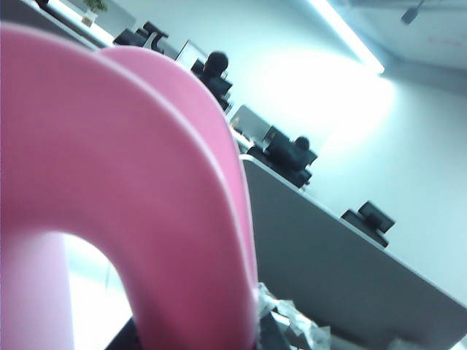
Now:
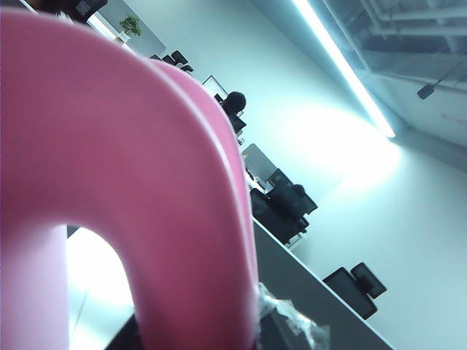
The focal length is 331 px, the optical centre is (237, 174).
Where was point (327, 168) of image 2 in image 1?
[322, 116]
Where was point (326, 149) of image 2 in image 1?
[317, 96]
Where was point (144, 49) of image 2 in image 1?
[114, 26]
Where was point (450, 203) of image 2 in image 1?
[448, 128]
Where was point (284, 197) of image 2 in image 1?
[283, 151]
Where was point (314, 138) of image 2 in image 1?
[304, 88]
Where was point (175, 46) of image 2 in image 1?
[145, 17]
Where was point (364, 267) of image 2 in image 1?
[370, 205]
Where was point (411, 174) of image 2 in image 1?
[406, 106]
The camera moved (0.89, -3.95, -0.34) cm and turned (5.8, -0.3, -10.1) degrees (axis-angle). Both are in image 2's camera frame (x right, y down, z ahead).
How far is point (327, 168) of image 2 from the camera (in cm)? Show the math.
Same point in image 1: (322, 116)
Lens distortion: small
Corrected for the turn = (322, 116) rotated by (-5.8, 0.3, 10.1) degrees = (329, 166)
Disparity in x = 329 − 327 = 2 px, too small to triangulate
Depth by eye ≈ 411.5 cm
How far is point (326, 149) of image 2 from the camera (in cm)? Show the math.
Same point in image 1: (317, 96)
Lens distortion: small
Corrected for the turn = (317, 96) rotated by (-5.8, 0.3, 10.1) degrees = (327, 145)
Disparity in y = 145 − 149 = -4 px, too small to triangulate
Depth by eye ≈ 410.9 cm
